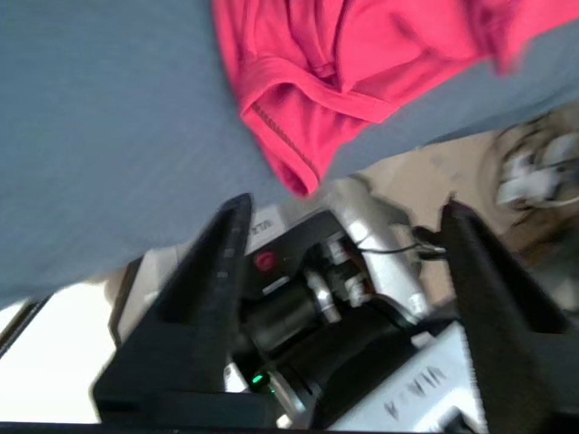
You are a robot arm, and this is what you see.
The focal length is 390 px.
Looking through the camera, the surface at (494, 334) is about 7.9 cm away.
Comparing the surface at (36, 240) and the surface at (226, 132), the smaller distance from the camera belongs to the surface at (36, 240).
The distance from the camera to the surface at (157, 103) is 17.7 cm.
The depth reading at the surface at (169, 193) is 19.7 cm.
